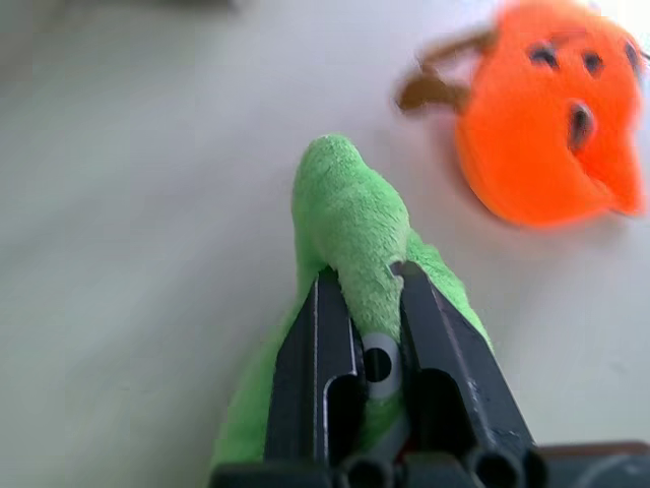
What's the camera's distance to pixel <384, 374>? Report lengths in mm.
64 millimetres
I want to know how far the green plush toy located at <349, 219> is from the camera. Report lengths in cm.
8.6 centimetres
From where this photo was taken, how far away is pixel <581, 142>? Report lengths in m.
0.146 metres
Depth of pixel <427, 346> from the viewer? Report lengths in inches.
2.4 inches
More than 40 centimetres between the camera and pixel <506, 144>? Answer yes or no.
no
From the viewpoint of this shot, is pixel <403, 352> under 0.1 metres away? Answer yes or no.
yes
